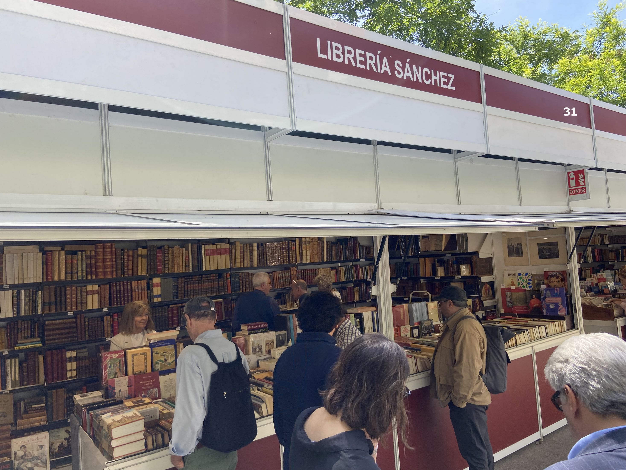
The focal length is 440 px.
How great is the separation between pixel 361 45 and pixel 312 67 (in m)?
0.71

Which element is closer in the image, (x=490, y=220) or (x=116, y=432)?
(x=116, y=432)

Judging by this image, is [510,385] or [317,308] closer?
[317,308]

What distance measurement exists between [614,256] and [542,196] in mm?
3474

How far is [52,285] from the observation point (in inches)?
185

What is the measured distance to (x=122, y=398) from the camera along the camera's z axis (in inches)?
120

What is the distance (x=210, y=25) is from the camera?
332cm

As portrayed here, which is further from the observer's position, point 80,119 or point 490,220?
point 490,220

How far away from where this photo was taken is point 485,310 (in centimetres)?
692

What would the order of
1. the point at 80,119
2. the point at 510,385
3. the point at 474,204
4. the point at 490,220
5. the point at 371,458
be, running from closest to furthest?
the point at 371,458 → the point at 80,119 → the point at 490,220 → the point at 510,385 → the point at 474,204

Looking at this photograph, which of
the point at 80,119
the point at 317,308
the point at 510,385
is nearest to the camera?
the point at 317,308

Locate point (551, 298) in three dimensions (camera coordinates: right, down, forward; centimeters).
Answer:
(300, 80, 548)

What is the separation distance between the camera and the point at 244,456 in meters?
2.82

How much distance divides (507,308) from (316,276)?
2696 millimetres

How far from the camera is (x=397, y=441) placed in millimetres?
3527

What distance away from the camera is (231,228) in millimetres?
2162

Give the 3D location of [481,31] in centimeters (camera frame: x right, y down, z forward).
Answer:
(440, -532, 1141)

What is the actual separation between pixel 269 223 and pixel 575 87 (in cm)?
1682

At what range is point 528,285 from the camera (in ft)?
19.1

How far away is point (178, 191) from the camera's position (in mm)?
3266

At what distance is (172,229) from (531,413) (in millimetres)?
4335

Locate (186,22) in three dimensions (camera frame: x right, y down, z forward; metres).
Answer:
(-0.94, -1.57, 3.23)

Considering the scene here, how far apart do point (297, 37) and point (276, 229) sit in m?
2.33
